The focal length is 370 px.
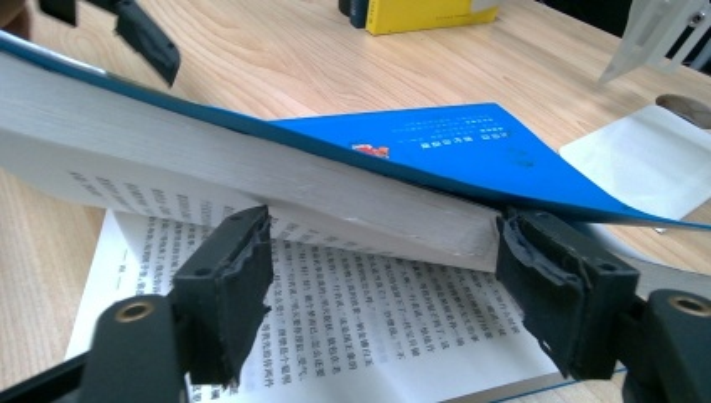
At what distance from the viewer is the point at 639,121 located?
299 millimetres

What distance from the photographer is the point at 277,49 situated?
0.337 meters

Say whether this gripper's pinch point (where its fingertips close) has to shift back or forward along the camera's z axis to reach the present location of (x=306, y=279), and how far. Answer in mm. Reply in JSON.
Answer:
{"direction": "forward", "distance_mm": 78}

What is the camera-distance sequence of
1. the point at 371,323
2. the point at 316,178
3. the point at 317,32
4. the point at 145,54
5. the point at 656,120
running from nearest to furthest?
the point at 316,178 → the point at 371,323 → the point at 145,54 → the point at 656,120 → the point at 317,32

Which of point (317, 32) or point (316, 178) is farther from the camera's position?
point (317, 32)

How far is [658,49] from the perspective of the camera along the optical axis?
29.2cm

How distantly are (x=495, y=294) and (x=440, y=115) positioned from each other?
0.384ft

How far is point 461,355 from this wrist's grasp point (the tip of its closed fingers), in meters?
0.097

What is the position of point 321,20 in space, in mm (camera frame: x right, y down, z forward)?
(-35, -187, 378)

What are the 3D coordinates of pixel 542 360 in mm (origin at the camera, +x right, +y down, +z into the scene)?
(89, 75, 171)

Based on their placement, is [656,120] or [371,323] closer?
[371,323]

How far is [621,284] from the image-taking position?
64 millimetres

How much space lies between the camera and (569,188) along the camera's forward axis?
0.647 ft

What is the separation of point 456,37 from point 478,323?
302 mm

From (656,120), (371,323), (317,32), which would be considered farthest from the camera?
(317,32)

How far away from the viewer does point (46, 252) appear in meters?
0.190

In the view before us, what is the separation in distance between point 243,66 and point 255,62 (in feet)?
0.036

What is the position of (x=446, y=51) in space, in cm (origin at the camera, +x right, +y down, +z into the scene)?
(9.0, -14.7, 35.6)

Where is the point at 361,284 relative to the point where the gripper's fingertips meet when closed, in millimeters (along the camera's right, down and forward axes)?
(-5, 37, 78)

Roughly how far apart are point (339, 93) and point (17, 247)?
0.227 meters

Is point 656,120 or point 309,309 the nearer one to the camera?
point 309,309

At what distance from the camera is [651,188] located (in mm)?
249

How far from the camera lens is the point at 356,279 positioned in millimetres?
192

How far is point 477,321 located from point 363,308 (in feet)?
0.188

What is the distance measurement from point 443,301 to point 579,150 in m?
0.173

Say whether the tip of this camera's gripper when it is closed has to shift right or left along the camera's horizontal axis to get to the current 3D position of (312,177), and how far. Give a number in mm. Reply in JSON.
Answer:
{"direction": "left", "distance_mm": 20}

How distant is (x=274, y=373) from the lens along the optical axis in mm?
160
